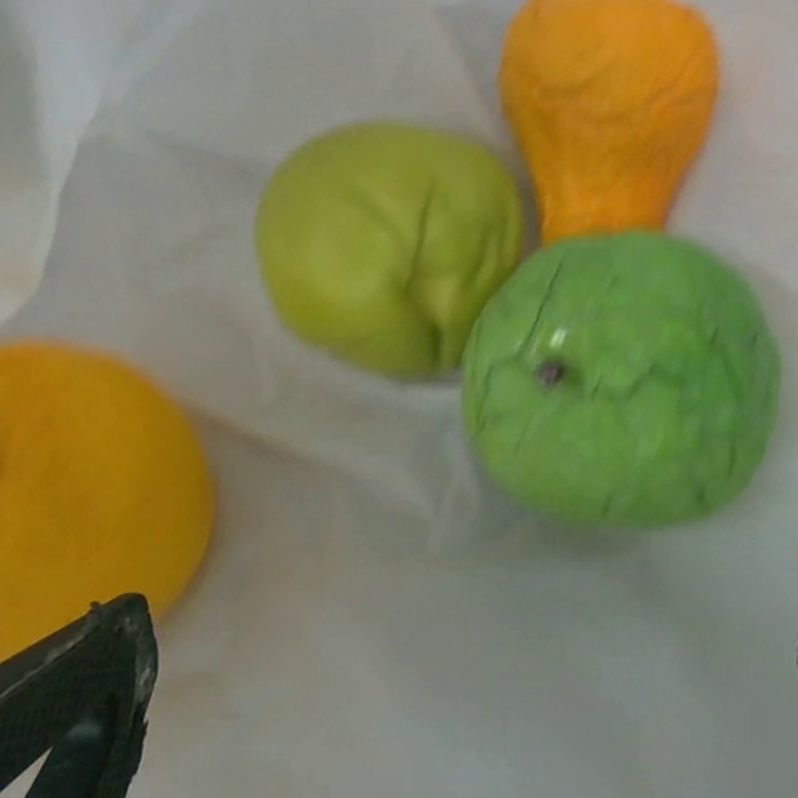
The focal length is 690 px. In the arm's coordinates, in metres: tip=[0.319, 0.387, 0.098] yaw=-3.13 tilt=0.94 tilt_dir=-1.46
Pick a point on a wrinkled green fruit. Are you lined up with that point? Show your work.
Wrinkled green fruit: at (623, 368)
Going straight down, the gripper lands at: (526, 674)
Error right in the picture ≈ 0.027 m
Error up in the picture ≈ 0.052 m
Picture right, in the arm's axes = (cos(yaw), sin(yaw)) = (cos(-3.13), sin(-3.13)) = (-1.000, -0.012)
Picture up, in the arm's axes = (-sin(yaw), cos(yaw)) = (0.012, -1.000)
Move = error right * picture right + error up * picture up = 0.027 * (-1.000, -0.012) + 0.052 * (0.012, -1.000) = (-0.026, -0.052) m
Goal = tip + move = (0.319, 0.387) + (-0.026, -0.052) = (0.293, 0.335) m
Length of the move = sqrt((-0.026)^2 + (-0.052)^2) = 0.058 m
Lined up (within 0.02 m)? 0.058 >= 0.02, so no
